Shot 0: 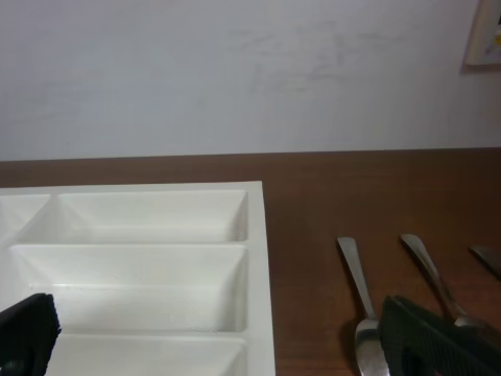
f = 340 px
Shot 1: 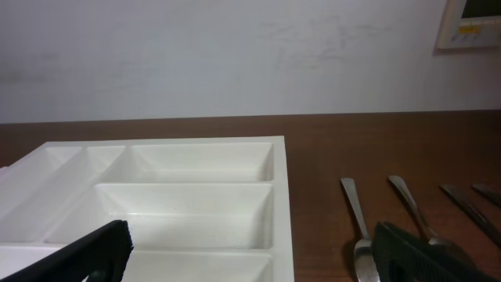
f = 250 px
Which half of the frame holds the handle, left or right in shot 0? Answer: right
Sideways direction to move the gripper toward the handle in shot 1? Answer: right
